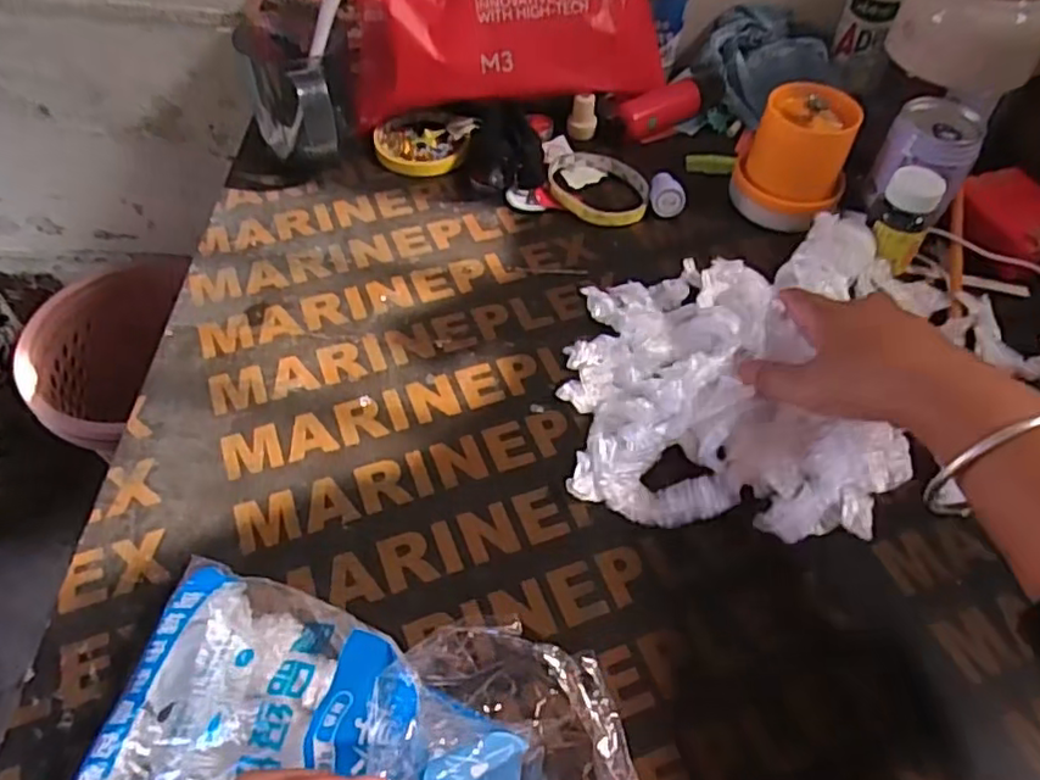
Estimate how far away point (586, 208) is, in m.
0.59
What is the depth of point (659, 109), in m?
0.64
